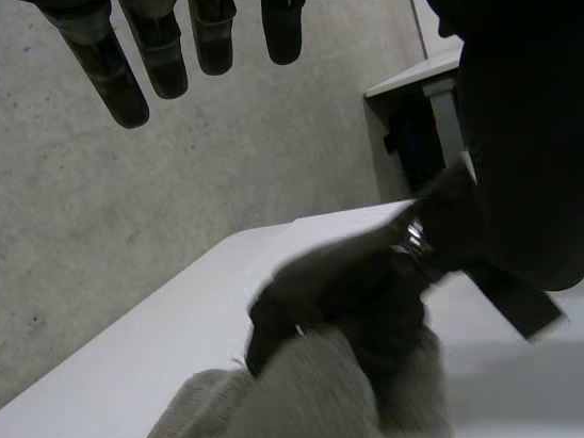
Quick one: depth of the point at [62, 177]? In cm, please. No need to be exact. About 66 cm
Tell me how far it is between the point at [62, 177] and the point at [13, 266]. In cm, please. No need to be exact. About 16 cm
How big is the depth gap between the point at [262, 68] and the point at [222, 366]? In cm, please. No need to be exact. About 71 cm
What's the camera's distance to the point at [367, 83]? In cm, please. No need to be exact. About 174 cm
Say how far the point at [222, 366] is from the point at [367, 83]. In cm, please. No need to be exact. About 153 cm
Pick the farther one: the point at [216, 135] or the point at [22, 301]. The point at [216, 135]
What's the range from the camera to the point at [13, 266]? In cm, please. No need to be exact. About 59 cm
